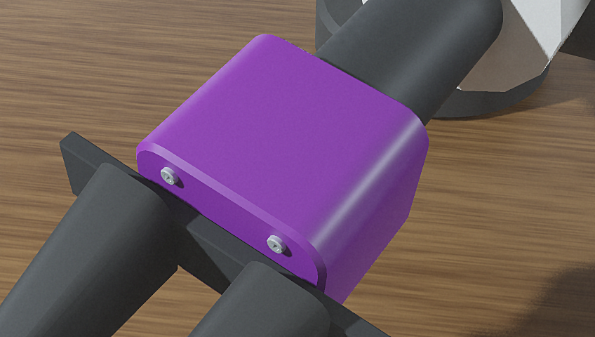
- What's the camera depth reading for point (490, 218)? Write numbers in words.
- thirty-nine centimetres
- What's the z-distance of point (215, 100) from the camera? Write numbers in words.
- twenty-two centimetres
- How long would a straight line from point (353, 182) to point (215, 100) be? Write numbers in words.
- four centimetres
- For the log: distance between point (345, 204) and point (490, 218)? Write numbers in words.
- twenty centimetres
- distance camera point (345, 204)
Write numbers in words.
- twenty centimetres
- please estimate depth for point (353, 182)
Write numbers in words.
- twenty-one centimetres
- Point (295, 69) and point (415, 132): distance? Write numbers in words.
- four centimetres
